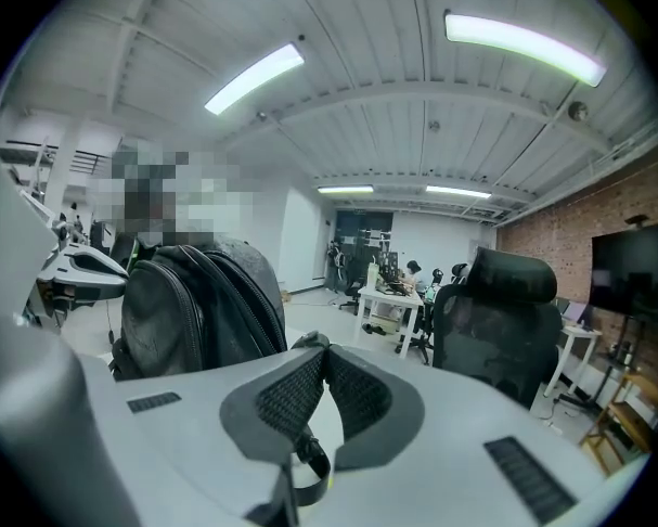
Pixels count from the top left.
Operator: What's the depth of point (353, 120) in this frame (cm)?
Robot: 175.7 cm
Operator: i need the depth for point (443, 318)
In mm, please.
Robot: 446 mm
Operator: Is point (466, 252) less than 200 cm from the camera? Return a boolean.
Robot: false
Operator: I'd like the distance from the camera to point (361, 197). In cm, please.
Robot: 409.8 cm
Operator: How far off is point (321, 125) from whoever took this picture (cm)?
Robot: 192.2 cm
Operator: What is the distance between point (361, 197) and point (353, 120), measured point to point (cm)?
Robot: 240.4 cm
